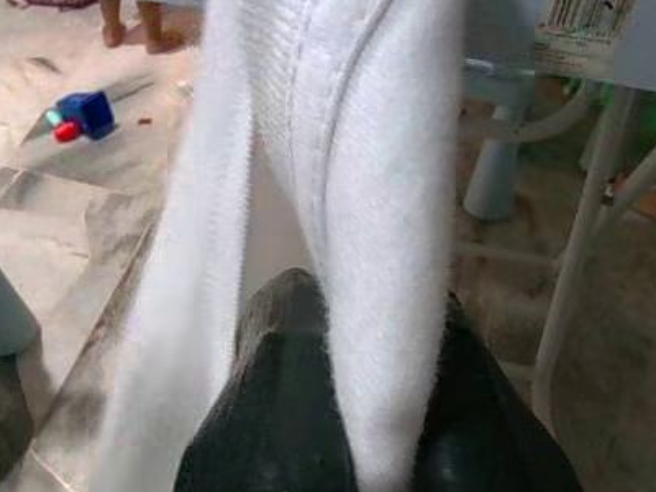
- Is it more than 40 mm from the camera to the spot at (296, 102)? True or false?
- true
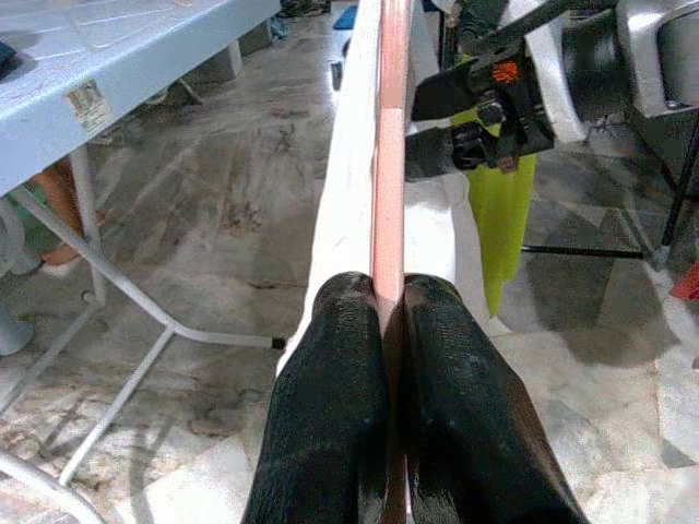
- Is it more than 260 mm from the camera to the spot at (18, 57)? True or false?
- true
